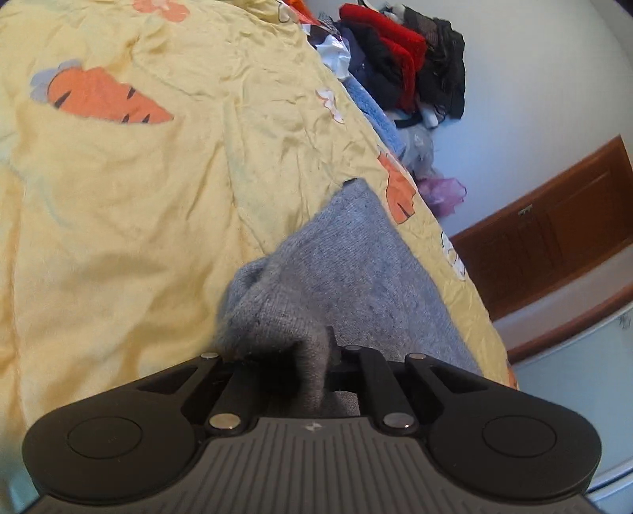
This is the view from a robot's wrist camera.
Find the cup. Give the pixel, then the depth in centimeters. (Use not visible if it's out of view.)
not visible

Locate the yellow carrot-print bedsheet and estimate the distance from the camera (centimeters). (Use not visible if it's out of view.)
x=138, y=197, 12 cm

